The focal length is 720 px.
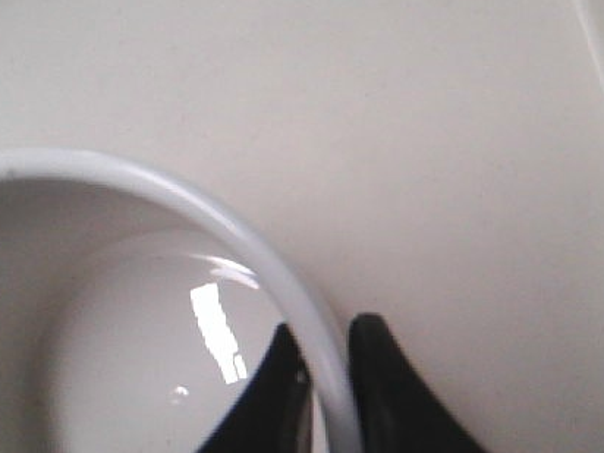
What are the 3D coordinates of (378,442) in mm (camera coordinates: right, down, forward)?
(9, 24, 83)

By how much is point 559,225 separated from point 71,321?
0.479 ft

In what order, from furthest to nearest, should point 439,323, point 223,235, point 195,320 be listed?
1. point 439,323
2. point 195,320
3. point 223,235

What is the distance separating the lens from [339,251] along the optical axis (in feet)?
0.722

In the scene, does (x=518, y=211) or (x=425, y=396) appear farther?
(x=518, y=211)

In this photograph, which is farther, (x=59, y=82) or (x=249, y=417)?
(x=59, y=82)

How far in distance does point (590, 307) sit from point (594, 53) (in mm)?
83

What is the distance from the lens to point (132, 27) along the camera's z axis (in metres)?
0.225

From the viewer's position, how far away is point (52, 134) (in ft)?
0.718

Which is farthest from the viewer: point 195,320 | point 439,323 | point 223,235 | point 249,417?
point 439,323

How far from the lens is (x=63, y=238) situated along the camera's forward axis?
149 mm

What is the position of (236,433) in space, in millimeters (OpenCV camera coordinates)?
(-7, 23, 83)

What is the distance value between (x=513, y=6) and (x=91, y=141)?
14.2 centimetres

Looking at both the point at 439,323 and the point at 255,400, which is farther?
the point at 439,323

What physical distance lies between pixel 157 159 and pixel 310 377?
13.8cm

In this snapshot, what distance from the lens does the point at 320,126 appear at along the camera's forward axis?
0.225m

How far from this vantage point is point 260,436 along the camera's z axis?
82 millimetres

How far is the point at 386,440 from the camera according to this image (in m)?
0.081

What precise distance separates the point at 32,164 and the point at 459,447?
72 millimetres

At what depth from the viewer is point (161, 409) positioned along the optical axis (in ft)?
0.579

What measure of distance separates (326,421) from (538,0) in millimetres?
187

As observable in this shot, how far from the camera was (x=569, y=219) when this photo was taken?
22.6cm

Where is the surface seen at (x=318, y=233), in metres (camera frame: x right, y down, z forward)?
(0.005, 0.002, 0.220)
